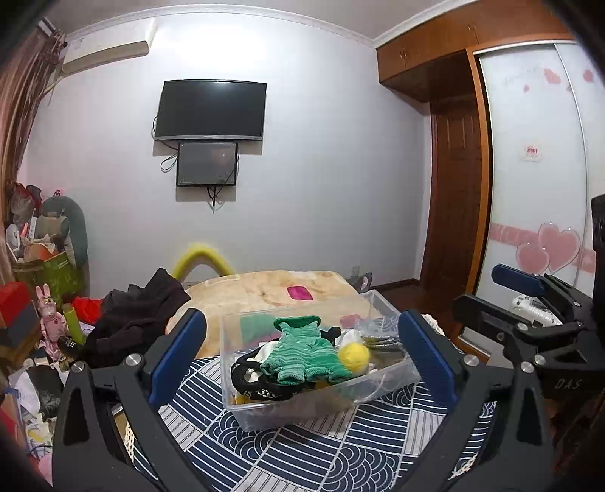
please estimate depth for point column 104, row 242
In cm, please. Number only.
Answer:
116.3
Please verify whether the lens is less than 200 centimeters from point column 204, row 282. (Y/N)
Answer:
Y
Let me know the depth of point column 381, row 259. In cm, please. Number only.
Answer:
210.6
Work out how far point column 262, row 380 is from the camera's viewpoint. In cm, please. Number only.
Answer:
18.3
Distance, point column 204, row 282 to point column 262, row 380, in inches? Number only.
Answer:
32.0
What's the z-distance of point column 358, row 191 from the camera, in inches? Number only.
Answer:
72.1
